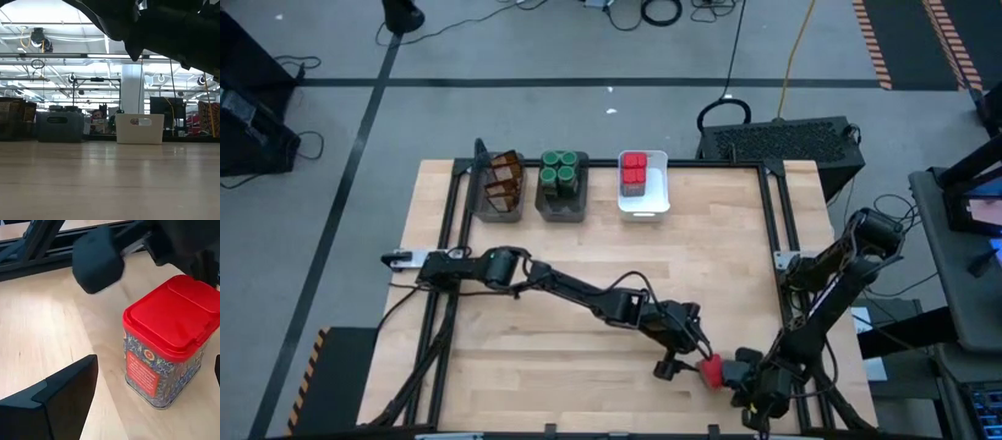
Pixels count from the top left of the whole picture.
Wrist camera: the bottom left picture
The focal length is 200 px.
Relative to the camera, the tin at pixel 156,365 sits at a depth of eleven centimetres.
